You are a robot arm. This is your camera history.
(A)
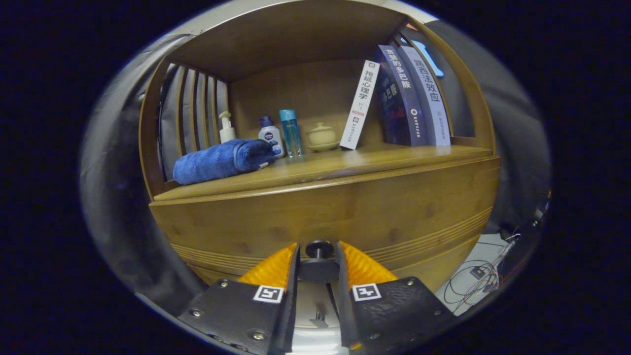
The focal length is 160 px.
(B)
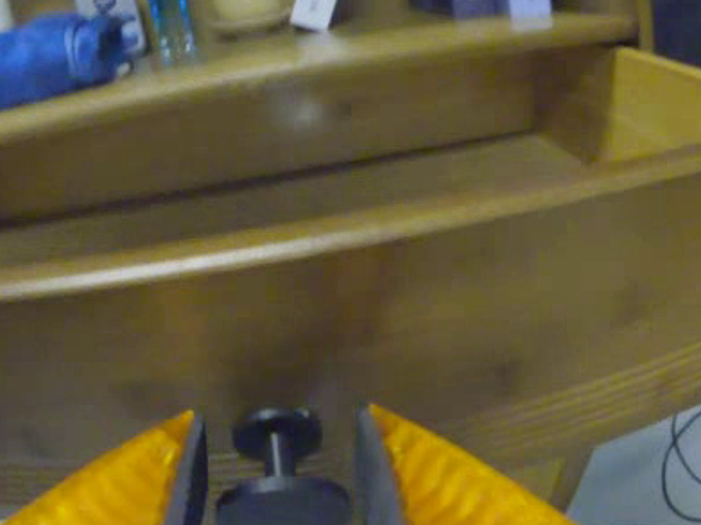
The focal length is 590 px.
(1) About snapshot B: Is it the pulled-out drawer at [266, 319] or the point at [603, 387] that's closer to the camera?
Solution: The pulled-out drawer at [266, 319].
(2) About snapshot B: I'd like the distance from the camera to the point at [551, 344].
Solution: Around 0.164 m.
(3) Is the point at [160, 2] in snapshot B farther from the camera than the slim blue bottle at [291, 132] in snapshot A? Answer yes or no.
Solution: Yes.
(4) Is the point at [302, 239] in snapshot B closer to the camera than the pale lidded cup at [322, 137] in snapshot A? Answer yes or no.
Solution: Yes.
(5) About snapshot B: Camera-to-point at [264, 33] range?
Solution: Around 0.515 m.
